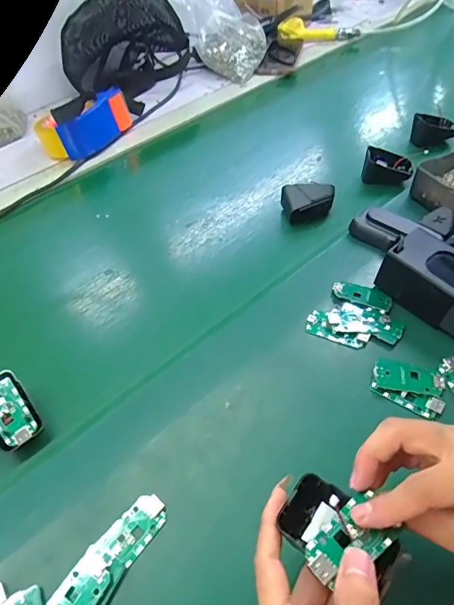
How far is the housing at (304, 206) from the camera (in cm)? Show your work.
Endpoints: (280, 202), (332, 202)
Actual size ≈ 6.9 cm
Apparent size = 332 − 280 = 52 px
Focal length ≈ 430 px
Depth = focal length × actual size / apparent size = 430 × 6.9 / 52 = 57.1 cm
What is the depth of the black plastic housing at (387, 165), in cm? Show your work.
Endpoints: (362, 169), (413, 169)
Actual size ≈ 7.3 cm
Apparent size = 413 − 362 = 51 px
Depth = focal length × actual size / apparent size = 430 × 7.3 / 51 = 61.5 cm
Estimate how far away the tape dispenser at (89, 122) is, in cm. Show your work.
Endpoints: (41, 145), (128, 109)
Actual size ≈ 16.0 cm
Apparent size = √((128 − 41)² + (145 − 109)²) = 94 px
Depth = focal length × actual size / apparent size = 430 × 16.0 / 94 = 73.2 cm
